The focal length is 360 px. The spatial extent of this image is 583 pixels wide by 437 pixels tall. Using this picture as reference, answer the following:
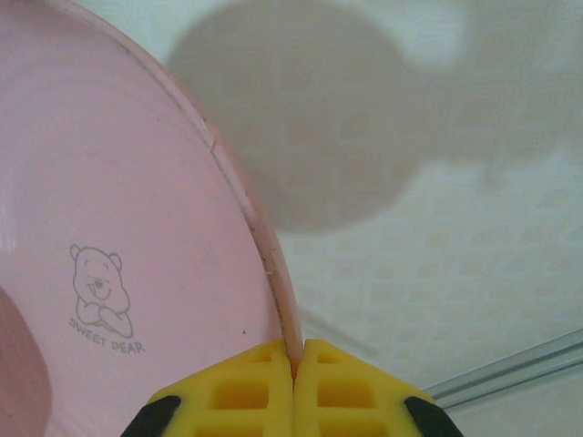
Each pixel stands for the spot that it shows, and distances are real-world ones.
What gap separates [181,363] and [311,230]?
0.27 meters

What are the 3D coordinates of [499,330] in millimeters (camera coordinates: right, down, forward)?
(279, 147, 477)

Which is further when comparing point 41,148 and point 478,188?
point 478,188

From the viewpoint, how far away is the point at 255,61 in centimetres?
27.3

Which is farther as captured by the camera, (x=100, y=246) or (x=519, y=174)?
(x=519, y=174)

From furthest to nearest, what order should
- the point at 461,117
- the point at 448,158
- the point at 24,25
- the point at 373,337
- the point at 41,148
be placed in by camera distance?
the point at 373,337
the point at 448,158
the point at 461,117
the point at 41,148
the point at 24,25

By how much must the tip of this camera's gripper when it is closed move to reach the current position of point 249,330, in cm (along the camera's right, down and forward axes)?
(-1.3, -0.3, 1.4)

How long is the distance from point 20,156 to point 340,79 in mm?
218

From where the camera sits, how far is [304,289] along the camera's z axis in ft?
1.46

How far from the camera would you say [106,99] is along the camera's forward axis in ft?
0.35

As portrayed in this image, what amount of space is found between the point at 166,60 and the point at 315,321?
36.2 centimetres

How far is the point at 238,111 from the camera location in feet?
0.99

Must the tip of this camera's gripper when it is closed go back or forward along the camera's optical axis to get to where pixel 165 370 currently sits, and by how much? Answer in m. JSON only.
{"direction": "forward", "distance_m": 0.038}

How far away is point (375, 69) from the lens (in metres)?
0.27

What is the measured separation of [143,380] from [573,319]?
0.52m

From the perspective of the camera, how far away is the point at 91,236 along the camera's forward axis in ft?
0.43

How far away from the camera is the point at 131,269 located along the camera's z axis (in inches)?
5.00

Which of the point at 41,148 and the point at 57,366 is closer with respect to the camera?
the point at 41,148

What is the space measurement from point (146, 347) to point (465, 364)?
542 mm

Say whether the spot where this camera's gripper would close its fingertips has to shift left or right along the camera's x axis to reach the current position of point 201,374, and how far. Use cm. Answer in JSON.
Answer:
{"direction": "left", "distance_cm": 1.9}

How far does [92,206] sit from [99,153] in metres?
0.02

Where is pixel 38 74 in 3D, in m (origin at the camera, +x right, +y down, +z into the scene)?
(-0.081, -0.047, 0.113)

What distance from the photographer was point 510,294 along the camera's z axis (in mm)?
426

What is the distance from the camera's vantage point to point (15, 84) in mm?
120

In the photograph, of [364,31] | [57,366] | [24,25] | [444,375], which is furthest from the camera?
[444,375]

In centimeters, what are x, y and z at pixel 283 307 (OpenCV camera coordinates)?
(-0.2, 1.8, 7.6)

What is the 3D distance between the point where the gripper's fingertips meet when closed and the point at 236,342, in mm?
25
